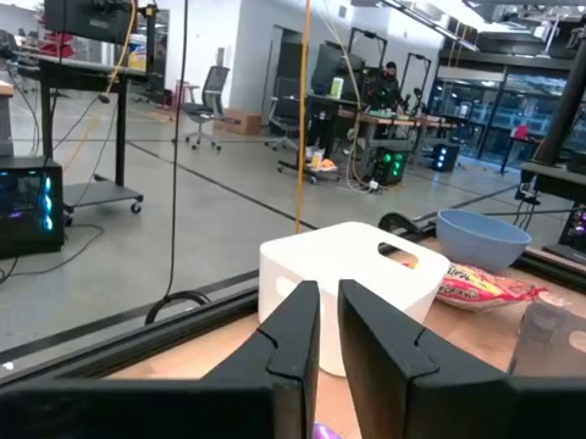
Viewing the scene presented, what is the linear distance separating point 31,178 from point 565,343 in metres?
2.363

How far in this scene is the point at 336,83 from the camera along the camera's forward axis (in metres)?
4.583

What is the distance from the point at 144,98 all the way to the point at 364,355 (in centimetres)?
643.4

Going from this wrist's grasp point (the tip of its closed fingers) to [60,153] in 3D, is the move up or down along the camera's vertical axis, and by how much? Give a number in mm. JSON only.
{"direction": "up", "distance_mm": 620}

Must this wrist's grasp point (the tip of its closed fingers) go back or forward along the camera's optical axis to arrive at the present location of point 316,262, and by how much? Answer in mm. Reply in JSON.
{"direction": "forward", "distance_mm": 305}

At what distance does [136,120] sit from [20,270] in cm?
391.4

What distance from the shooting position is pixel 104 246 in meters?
2.371

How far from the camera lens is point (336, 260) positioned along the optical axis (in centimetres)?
43.7

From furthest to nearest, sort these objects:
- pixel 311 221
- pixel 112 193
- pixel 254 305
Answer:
pixel 311 221, pixel 112 193, pixel 254 305

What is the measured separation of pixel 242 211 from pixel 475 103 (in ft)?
11.561

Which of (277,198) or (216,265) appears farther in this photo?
(277,198)

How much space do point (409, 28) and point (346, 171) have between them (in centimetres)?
213.0

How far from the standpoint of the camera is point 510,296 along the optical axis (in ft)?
1.511

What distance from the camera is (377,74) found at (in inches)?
180.55

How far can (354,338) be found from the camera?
8.8 cm

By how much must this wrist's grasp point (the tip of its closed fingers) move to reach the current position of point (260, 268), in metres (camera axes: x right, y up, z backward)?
(-0.041, -0.029, -0.281)

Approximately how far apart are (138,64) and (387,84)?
3.158 meters

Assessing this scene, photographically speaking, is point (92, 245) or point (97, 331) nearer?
point (97, 331)

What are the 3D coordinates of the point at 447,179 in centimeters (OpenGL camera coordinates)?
(209.2, 53.8, -537.8)

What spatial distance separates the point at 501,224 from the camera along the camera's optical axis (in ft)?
2.312

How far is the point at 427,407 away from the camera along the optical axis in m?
0.053

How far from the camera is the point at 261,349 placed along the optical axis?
67 mm

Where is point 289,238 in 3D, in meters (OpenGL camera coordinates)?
(-0.004, -0.020, -0.427)

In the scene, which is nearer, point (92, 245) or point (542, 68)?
point (92, 245)

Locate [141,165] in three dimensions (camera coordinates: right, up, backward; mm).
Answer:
(-1607, 574, -4154)

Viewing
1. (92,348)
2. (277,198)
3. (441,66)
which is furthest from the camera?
(441,66)

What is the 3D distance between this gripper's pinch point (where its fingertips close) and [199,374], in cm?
25.7
